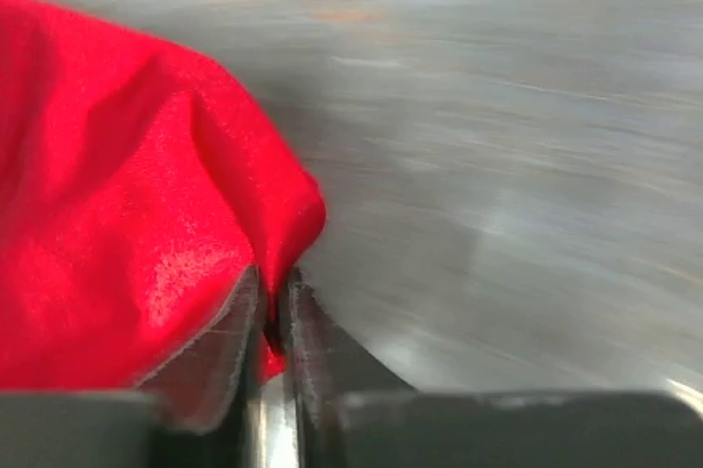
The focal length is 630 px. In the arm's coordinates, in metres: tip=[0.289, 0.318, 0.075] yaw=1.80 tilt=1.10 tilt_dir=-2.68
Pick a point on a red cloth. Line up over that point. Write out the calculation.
Red cloth: at (74, 184)
Spot straight below the gripper: (353, 288)
Gap right in the picture ~ -0.112 m
Gap up in the picture ~ 0.043 m
Picture right, in the arm's axes = (cos(yaw), sin(yaw)) = (cos(1.80), sin(1.80)) = (-0.227, 0.974)
Picture up, in the arm's axes = (-sin(yaw), cos(yaw)) = (-0.974, -0.227)
Move = gap right * picture right + gap up * picture up = -0.112 * (-0.227, 0.974) + 0.043 * (-0.974, -0.227) = (-0.016, -0.119) m
Target = tip + move = (0.289, 0.318) + (-0.016, -0.119) = (0.273, 0.199) m
Length of the move = sqrt((-0.016)**2 + (-0.119)**2) = 0.120 m
Lined up already (within 0.02 m)? 0.120 >= 0.02, so no
